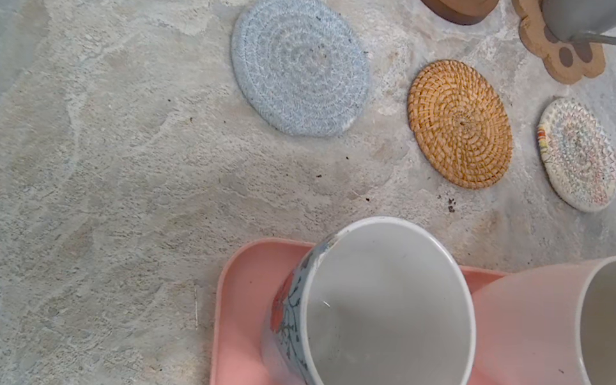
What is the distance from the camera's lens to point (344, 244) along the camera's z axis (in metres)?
0.182

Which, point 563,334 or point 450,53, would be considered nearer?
point 563,334

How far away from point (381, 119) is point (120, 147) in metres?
0.186

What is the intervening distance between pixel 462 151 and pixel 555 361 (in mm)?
186

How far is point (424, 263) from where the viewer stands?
193 mm

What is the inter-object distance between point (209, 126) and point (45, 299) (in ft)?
0.432

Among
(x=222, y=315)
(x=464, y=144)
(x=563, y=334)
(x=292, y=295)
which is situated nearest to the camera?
(x=292, y=295)

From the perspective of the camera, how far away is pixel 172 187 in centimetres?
26.2

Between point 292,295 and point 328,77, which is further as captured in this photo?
point 328,77

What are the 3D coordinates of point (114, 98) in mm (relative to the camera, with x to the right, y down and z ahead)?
(-114, -50, 267)

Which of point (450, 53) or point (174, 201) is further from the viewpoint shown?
point (450, 53)

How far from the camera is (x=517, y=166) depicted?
0.386 meters

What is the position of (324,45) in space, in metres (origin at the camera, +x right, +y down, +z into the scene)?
(0.012, -0.099, 0.334)

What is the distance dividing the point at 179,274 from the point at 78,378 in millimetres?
70

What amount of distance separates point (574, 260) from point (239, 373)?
1.036 ft

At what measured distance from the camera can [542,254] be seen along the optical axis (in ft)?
1.198

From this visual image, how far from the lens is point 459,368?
0.173m

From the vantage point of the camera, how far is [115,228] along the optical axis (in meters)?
0.242

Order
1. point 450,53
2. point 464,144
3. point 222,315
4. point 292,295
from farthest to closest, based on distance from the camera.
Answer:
point 450,53 > point 464,144 > point 222,315 > point 292,295

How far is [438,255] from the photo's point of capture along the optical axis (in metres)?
0.187

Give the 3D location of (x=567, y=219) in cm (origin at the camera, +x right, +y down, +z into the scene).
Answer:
(24.0, 2.6, 39.1)

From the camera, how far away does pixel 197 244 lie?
0.256 meters

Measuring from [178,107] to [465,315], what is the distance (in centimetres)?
20.4
